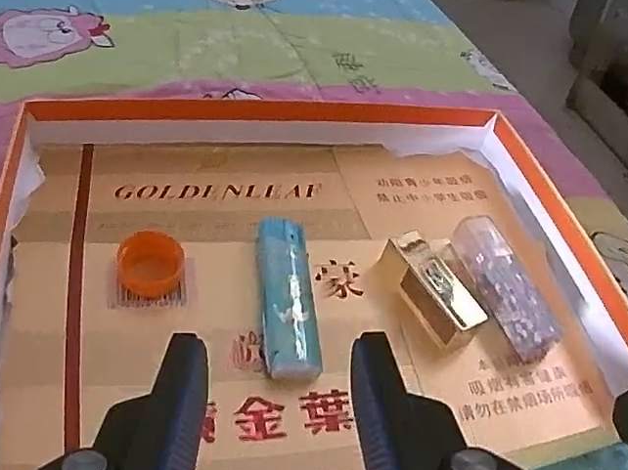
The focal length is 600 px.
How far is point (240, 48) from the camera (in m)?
0.461
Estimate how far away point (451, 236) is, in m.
0.326
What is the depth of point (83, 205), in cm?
30.1
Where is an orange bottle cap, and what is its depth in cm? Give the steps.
Location: (146, 260)
Opposite edges: (116, 260), (182, 269)
Size in pixels = sqrt((182 - 116)^2 + (269 - 260)^2) = 67 px
True size ≈ 3.1 cm
Depth = focal length * true size / size in pixels = 600 * 3.1 / 67 = 27.8 cm
